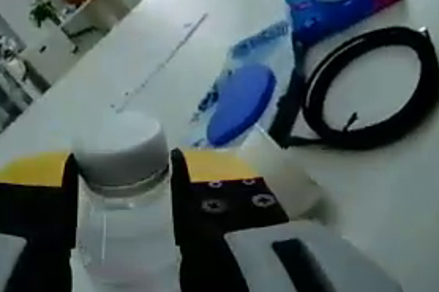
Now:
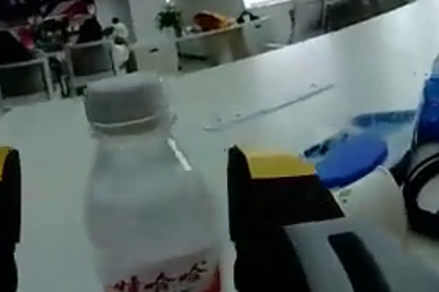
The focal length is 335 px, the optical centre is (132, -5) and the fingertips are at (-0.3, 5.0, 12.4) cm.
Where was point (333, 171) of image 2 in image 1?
[231, 119]
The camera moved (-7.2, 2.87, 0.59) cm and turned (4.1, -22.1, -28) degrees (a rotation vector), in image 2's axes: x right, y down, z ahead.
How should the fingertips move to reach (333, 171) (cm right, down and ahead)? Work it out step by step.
Match in image 1: (231, 119)
Lens distortion: too large to triangulate
Estimated depth ≈ 24.9 cm
Right of the camera ≈ 19.6 cm
Down from the camera ≈ 17.1 cm
Offset = (right, down, depth) - fingertips = (19.6, 17.1, 24.9) - (-0.3, 5.0, 12.4) = (19.9, 12.1, 12.5) cm
Between the fingers? no
